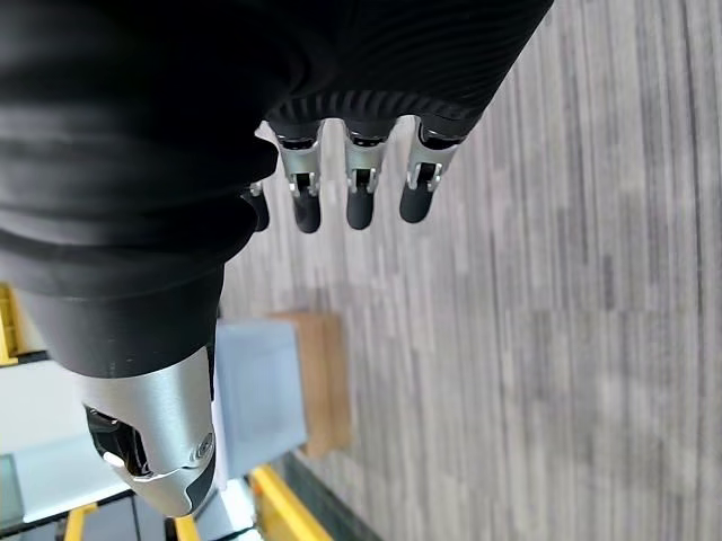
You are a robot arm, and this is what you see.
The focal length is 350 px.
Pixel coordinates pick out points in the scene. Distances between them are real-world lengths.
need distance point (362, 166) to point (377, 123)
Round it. That's roughly 0.03 m.
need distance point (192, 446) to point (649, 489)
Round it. That's roughly 0.66 m.
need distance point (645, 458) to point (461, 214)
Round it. That's roughly 0.45 m.
